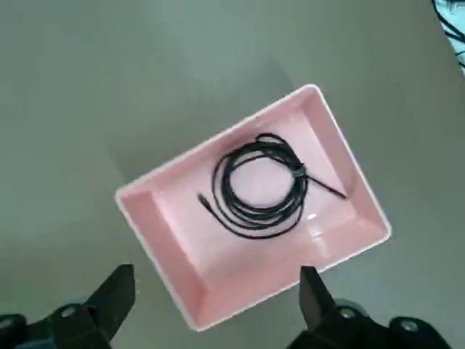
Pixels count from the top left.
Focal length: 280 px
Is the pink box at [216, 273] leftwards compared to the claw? yes
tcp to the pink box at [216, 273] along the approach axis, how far 344 millimeters
